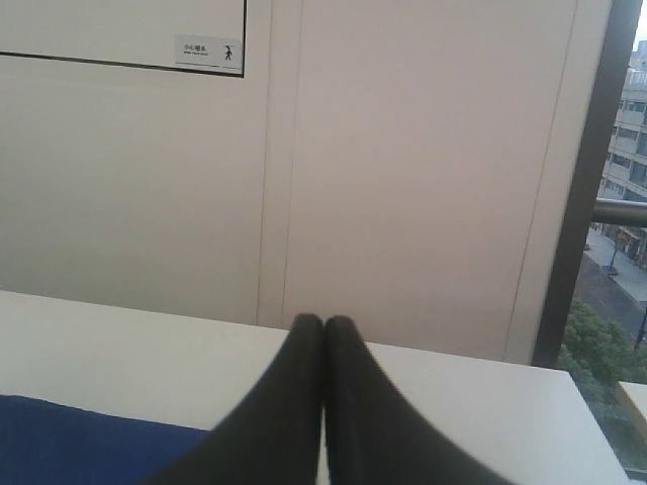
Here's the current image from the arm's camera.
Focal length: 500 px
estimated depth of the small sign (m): 0.88
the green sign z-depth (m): no green sign in view
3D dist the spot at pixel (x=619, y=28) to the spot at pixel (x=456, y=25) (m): 0.26
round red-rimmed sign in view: NO
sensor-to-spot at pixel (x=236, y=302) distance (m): 1.03
